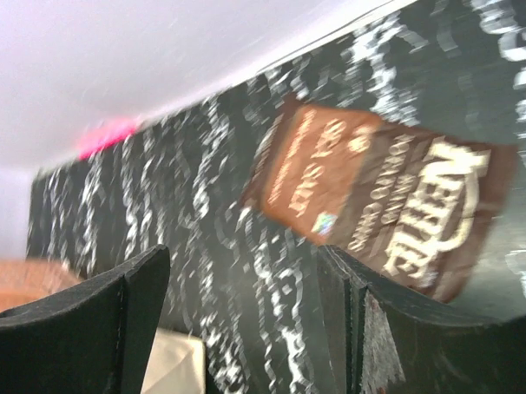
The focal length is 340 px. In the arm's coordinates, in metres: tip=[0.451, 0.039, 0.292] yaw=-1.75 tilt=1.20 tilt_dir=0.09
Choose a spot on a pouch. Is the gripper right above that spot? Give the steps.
Pouch: pixel (374, 209)
Spot straight below the gripper: (389, 274)
Offset right in the image ≈ -0.006 m
Offset up in the image ≈ 0.070 m
Image right, in the arm's axes = (cos(yaw), sin(yaw)) = (cos(-1.75), sin(-1.75)) = (-0.178, -0.984)
Image up, in the arm's axes = (-sin(yaw), cos(yaw)) = (0.984, -0.178)
Move = offset right × image right + offset up × image up = -0.006 × (-0.178, -0.984) + 0.070 × (0.984, -0.178) = (0.070, -0.007) m
Target = tip + move = (0.451, 0.039) + (0.070, -0.007) = (0.521, 0.032) m
Distance to move = √(0.070² + (-0.007)²) = 0.070 m
Lined up (within 0.02 m)? 0.070 ≥ 0.02, so no
